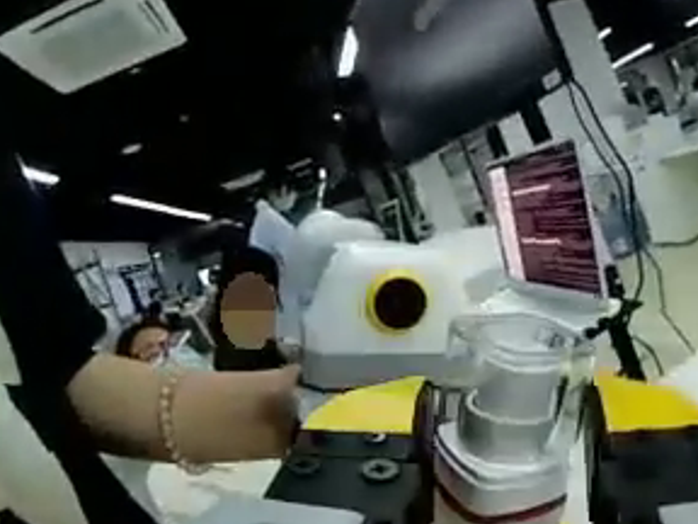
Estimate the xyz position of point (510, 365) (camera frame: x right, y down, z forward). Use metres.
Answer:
(0.033, 0.023, 0.105)

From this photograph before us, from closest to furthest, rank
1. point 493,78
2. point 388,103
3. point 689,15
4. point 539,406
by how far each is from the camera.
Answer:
point 539,406
point 493,78
point 388,103
point 689,15

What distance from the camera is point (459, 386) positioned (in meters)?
0.110

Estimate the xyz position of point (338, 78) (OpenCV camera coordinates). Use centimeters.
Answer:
(-13.7, -154.6, 423.8)

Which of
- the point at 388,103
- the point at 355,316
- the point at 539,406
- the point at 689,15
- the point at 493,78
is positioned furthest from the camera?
the point at 689,15

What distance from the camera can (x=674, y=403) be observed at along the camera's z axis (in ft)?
0.278

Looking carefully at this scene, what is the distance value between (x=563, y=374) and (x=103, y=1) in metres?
2.935

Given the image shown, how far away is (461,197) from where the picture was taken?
491.3cm

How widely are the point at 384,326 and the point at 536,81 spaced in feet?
1.375

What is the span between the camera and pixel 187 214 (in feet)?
17.913

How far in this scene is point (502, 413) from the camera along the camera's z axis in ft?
0.329

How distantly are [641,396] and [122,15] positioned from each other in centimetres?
309.7

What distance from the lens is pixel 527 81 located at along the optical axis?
1.732ft

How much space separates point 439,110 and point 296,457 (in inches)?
29.63

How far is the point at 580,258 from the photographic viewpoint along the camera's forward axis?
675mm

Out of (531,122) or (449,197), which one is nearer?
(531,122)

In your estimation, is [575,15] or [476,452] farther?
[575,15]

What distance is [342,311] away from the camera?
21.4 centimetres

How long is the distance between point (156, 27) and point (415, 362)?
3140 mm

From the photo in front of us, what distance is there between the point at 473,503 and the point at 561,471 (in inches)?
0.80

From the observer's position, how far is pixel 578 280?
69.4 cm

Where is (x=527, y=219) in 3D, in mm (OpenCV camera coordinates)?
(298, -69, 825)

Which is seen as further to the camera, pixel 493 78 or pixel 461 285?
pixel 493 78
